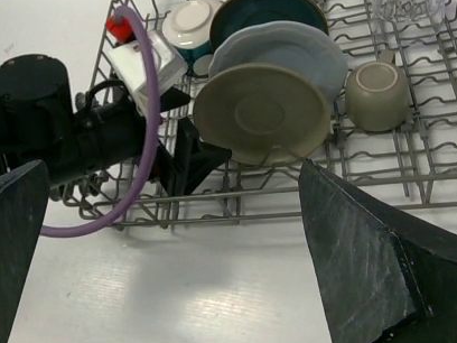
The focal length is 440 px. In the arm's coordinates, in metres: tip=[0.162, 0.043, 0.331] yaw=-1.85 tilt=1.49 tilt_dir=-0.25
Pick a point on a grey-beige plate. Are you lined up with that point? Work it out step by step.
Grey-beige plate: at (259, 110)
Spot straight below the gripper: (307, 334)
Offset right in the picture: about -0.010 m
Offset up in the picture: about 0.206 m
Picture right, in the arm's axes = (cos(yaw), sin(yaw)) = (cos(-1.85), sin(-1.85)) = (-0.276, -0.961)
Picture up, in the arm's axes = (-sin(yaw), cos(yaw)) = (0.961, -0.276)
Move = offset right * picture right + offset up * picture up = -0.010 * (-0.276, -0.961) + 0.206 * (0.961, -0.276) = (0.201, -0.047) m
Goal = tip + move = (0.162, 0.043) + (0.201, -0.047) = (0.363, -0.004) m
Distance to move = sqrt(0.201^2 + (-0.047)^2) = 0.206 m
Lined up (within 0.02 m)? 0.206 >= 0.02, so no
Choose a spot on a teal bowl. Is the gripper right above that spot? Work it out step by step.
Teal bowl: at (257, 6)
Spot straight below the gripper: (307, 334)
Offset right in the picture: about 0.006 m (measured in the arm's xy plane; from this camera angle, the point appears left of the landing spot)
Offset up in the picture: about 0.327 m
Picture right, in the arm's axes = (cos(yaw), sin(yaw)) = (cos(-1.85), sin(-1.85)) = (-0.276, -0.961)
Picture up, in the arm's axes = (-sin(yaw), cos(yaw)) = (0.961, -0.276)
Move = offset right * picture right + offset up * picture up = 0.006 * (-0.276, -0.961) + 0.327 * (0.961, -0.276) = (0.313, -0.096) m
Goal = tip + move = (0.162, 0.043) + (0.313, -0.096) = (0.475, -0.053) m
Distance to move = sqrt(0.313^2 + (-0.096)^2) = 0.327 m
Lined up (within 0.02 m)? 0.327 >= 0.02, so no
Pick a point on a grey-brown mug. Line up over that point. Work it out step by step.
Grey-brown mug: at (375, 87)
Spot straight below the gripper: (307, 334)
Offset right in the picture: about 0.107 m
Offset up in the picture: about 0.210 m
Picture right, in the arm's axes = (cos(yaw), sin(yaw)) = (cos(-1.85), sin(-1.85)) = (-0.276, -0.961)
Picture up, in the arm's axes = (-sin(yaw), cos(yaw)) = (0.961, -0.276)
Move = offset right * picture right + offset up * picture up = 0.107 * (-0.276, -0.961) + 0.210 * (0.961, -0.276) = (0.172, -0.161) m
Goal = tip + move = (0.162, 0.043) + (0.172, -0.161) = (0.334, -0.118) m
Distance to move = sqrt(0.172^2 + (-0.161)^2) = 0.236 m
Lined up already (within 0.02 m)? 0.236 >= 0.02, so no
